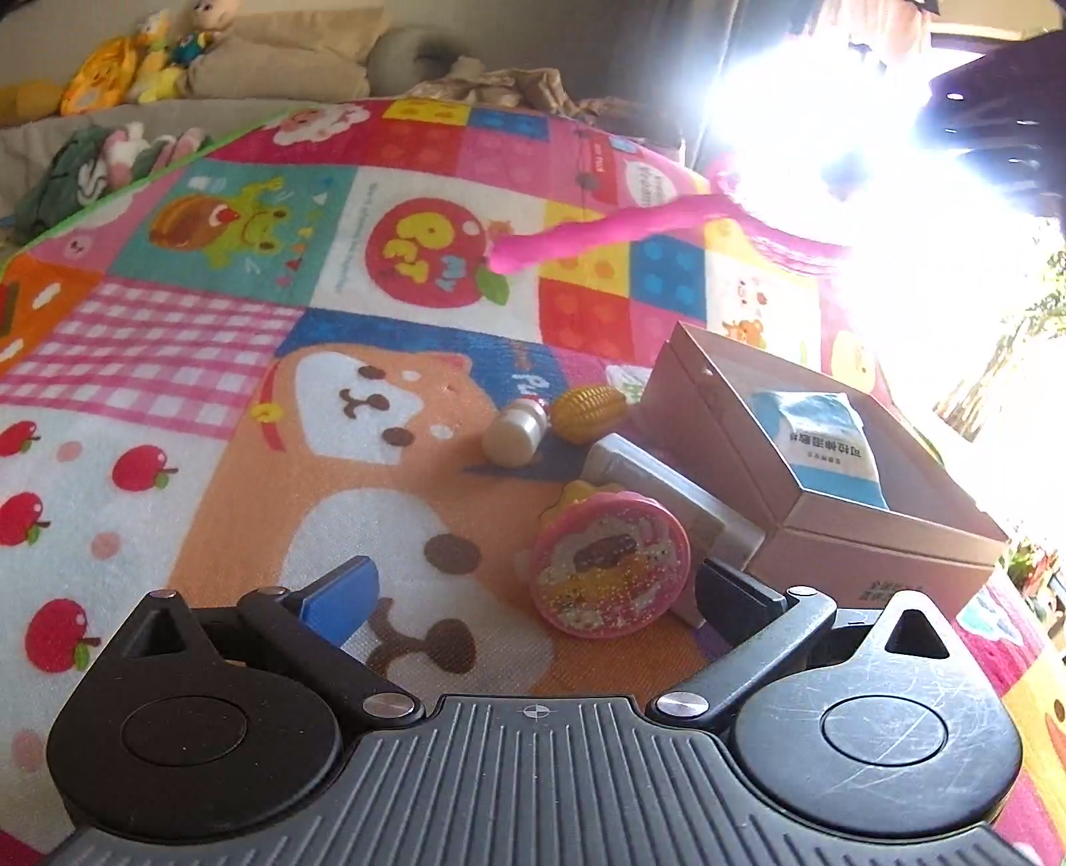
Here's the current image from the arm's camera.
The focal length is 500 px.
Q1. Would the cardboard box at [867, 533] be right of centre in a horizontally flipped copy of this image?
A1. no

Q2. Suppose the lens is sharp at the distance of the round pink glitter toy. Is the yellow toy corn blurry from being behind the focus or in front of the focus?
A2. behind the focus

Q3. In a nearest-first ordering of the round pink glitter toy and the yellow toy corn by distance from the camera, would placing the yellow toy corn first be wrong or correct?
A3. wrong

